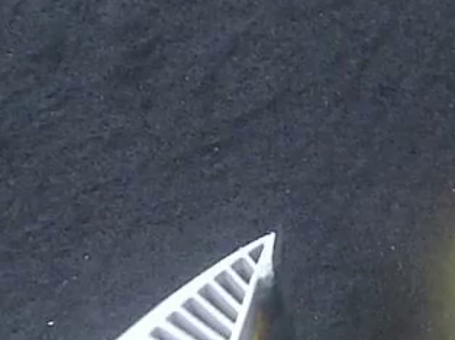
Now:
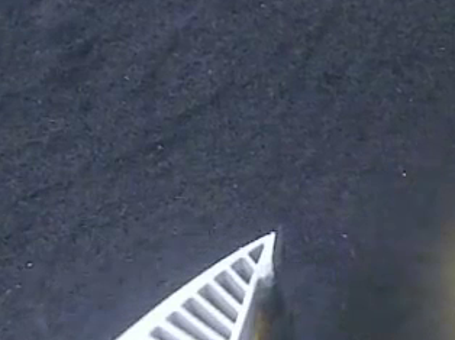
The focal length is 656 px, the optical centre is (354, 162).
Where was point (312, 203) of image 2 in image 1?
[362, 212]
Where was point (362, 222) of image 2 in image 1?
[411, 234]
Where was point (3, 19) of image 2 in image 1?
[70, 15]
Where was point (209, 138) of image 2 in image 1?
[264, 142]
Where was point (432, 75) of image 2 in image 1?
out of view
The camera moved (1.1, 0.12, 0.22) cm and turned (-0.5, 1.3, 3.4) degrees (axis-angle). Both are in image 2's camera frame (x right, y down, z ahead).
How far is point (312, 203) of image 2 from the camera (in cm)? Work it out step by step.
Match in image 1: (362, 212)
Lens distortion: small
With the camera's turn undone = (362, 212) rotated by (0.5, -1.3, -3.4) degrees = (350, 206)
Shift in x = 350 - 312 = 38 px
Pixels from centre = 350 - 354 = -4 px
Depth = (focal length * move right - pixels from centre * move ahead) / shift = (656 * 1.1 - (-4) * 0.22) / 38 = (721.6 - (-0.88)) / 38 = 722.48 / 38 = 19.0 cm
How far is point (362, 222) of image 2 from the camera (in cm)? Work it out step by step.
Match in image 1: (411, 234)
Lens distortion: small
With the camera's turn undone = (411, 234) rotated by (0.5, -1.3, -3.4) degrees = (400, 225)
Shift in x = 400 - 362 = 38 px
Pixels from centre = 400 - 354 = 46 px
Depth = (focal length * move right - pixels from centre * move ahead) / shift = (656 * 1.1 - 46 * 0.22) / 38 = (721.6 - 10.12) / 38 = 711.48 / 38 = 18.7 cm
